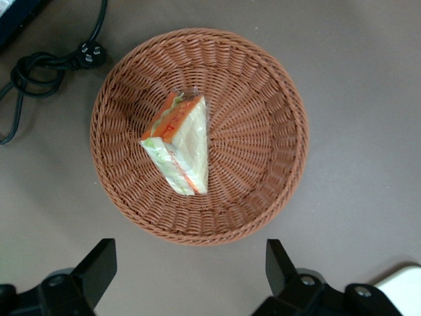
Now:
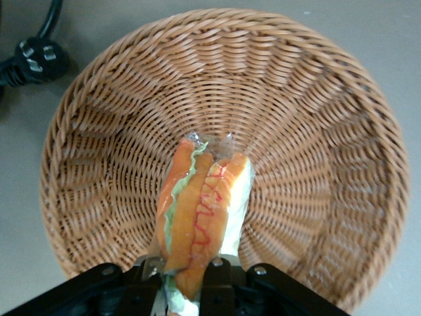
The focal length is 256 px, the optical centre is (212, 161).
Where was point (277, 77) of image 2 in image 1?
[235, 68]
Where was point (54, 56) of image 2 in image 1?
[99, 52]
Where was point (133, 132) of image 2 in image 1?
[145, 101]
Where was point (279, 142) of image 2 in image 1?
[237, 109]
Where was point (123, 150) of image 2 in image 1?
[139, 112]
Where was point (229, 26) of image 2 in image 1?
[203, 38]
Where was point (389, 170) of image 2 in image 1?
[296, 125]
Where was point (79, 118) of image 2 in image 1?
[115, 90]
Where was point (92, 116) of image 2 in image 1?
[122, 89]
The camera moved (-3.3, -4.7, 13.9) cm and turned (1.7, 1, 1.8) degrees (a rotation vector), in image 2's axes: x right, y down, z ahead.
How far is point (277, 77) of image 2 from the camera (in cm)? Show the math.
Match in image 1: (235, 68)
Lens distortion: small
With the camera's turn undone = (235, 68) rotated by (-1.7, -1, -1.8) degrees = (228, 76)
Disparity in x = 228 - 277 = -49 px
Pixels from centre = 228 - 212 = 16 px
Depth = (focal length · move right - pixels from centre · move ahead) / disparity = (256 · (-3.3) - 16 · 13.9) / (-49) = (-844.8 - 222.4) / (-49) = -1067.2 / (-49) = 21.8 cm
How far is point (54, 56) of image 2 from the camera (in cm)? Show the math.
Match in image 1: (99, 52)
Lens distortion: small
With the camera's turn undone = (99, 52) rotated by (-1.7, -1, -1.8) degrees = (92, 64)
Disparity in x = 92 - 54 = 38 px
Pixels from centre = 92 - 212 = -120 px
Depth = (focal length · move right - pixels from centre · move ahead) / disparity = (256 · (-3.3) - (-120) · 13.9) / 38 = (-844.8 - (-1668)) / 38 = 823.2 / 38 = 21.7 cm
